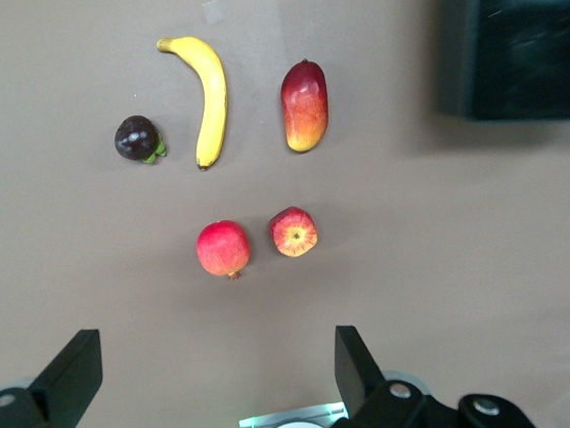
Should I tell a person facing the camera to turn to their left from the apple at <294, 230> to find the banana at <200, 56>?
(A) yes
(B) no
-> (B) no
Using pixel coordinates with the origin at the top-left corner, does the banana at <200, 56> have a smaller x value than the apple at <294, 230>?
(A) yes
(B) no
-> (A) yes
To crop the banana at <200, 56> out of the photo while keeping the apple at <294, 230>, which edge should you trim from: bottom or top?
(A) top
(B) bottom
-> (A) top
